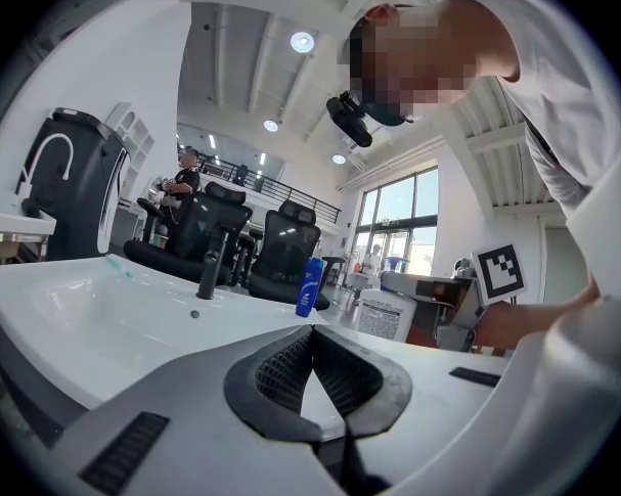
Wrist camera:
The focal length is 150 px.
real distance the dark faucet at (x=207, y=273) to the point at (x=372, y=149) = 6.8 m
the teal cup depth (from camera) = No teal cup in view
